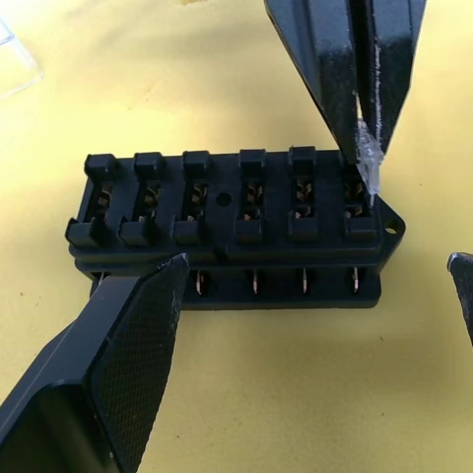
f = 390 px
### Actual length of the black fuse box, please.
About 103 mm.

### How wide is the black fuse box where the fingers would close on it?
About 48 mm.

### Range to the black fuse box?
About 107 mm.

